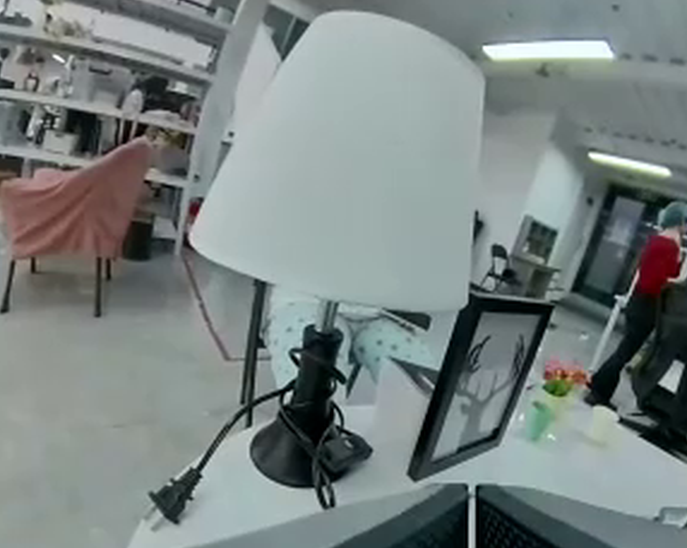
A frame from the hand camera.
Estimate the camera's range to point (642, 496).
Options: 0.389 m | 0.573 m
0.573 m

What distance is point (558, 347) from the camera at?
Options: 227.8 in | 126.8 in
126.8 in

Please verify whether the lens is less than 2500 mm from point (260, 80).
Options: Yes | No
No

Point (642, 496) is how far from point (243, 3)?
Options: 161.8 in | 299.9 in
161.8 in

